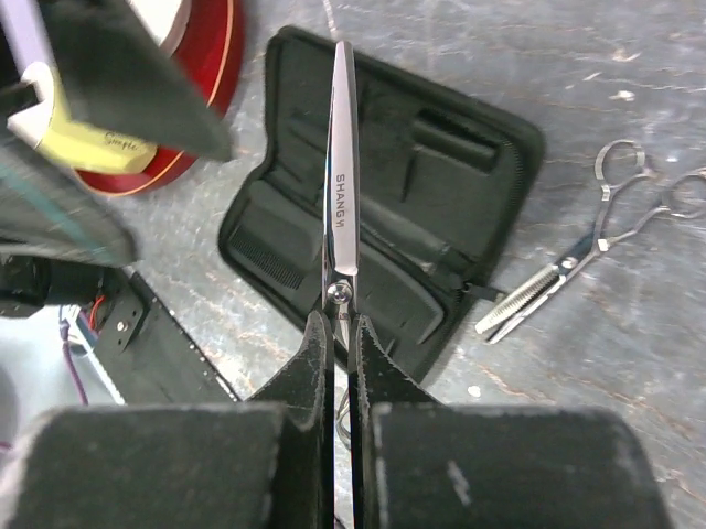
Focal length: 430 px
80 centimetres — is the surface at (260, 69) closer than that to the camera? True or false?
True.

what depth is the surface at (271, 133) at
36.9 centimetres.

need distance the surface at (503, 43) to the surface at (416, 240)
14.6 centimetres.

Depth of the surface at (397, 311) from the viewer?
30.5 centimetres.

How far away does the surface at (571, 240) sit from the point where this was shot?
26.2 centimetres.

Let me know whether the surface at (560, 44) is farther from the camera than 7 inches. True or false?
True.

